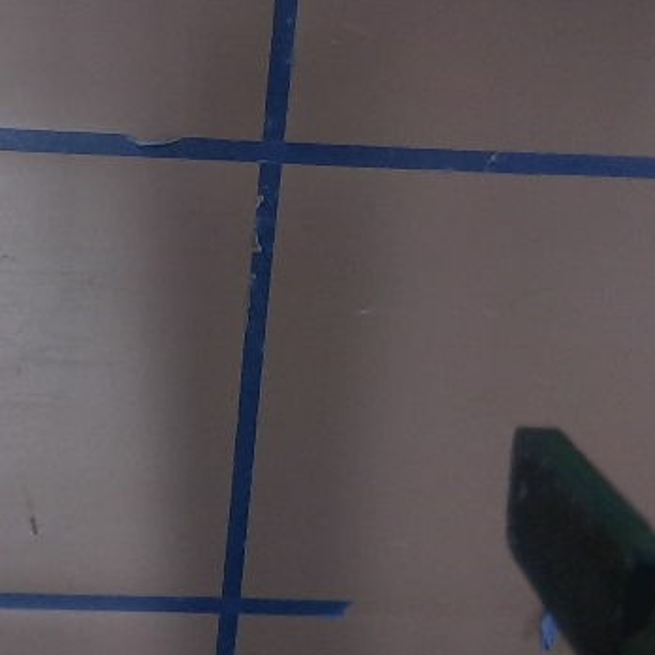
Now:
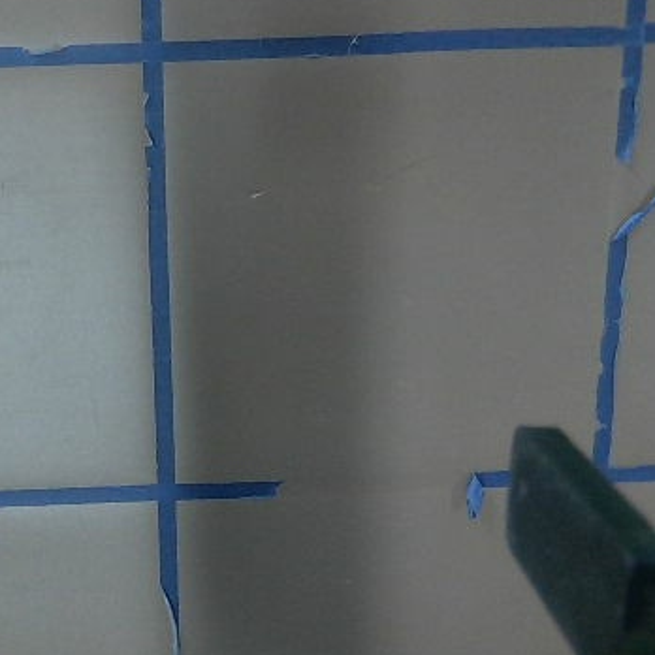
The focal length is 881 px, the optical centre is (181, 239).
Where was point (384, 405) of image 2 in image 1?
[470, 532]
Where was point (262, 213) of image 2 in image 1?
[369, 331]
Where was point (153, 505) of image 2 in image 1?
[214, 617]
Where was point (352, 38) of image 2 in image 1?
[490, 155]
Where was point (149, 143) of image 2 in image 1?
[257, 249]
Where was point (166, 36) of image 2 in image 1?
[290, 137]
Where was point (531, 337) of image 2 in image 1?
[631, 475]
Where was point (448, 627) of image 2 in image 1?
out of view
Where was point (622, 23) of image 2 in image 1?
out of view
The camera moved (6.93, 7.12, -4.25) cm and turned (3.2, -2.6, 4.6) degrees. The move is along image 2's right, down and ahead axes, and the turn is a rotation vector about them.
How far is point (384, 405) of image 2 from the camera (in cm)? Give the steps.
Same point in image 1: (470, 532)
Lens distortion: small
Without the rotation = (470, 532) rotated by (-3.2, 2.6, -4.6) degrees = (547, 566)
Shift in x = 547 - 384 = 163 px
Pixels from centre = 547 - 181 = 366 px
Depth = (focal length * move right - pixels from centre * move ahead) / shift = (881 * 6.93 - 366 * (-4.25)) / 163 = (6105.33 - (-1555.5)) / 163 = 7660.83 / 163 = 47.0 cm
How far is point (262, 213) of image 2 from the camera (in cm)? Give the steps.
Same point in image 1: (369, 331)
Lens distortion: small
Without the rotation = (369, 331) rotated by (-3.2, 2.6, -4.6) degrees = (422, 365)
Shift in x = 422 - 262 = 160 px
Pixels from centre = 422 - 181 = 241 px
Depth = (focal length * move right - pixels from centre * move ahead) / shift = (881 * 6.93 - 241 * (-4.25)) / 160 = (6105.33 - (-1024.25)) / 160 = 7129.58 / 160 = 44.6 cm
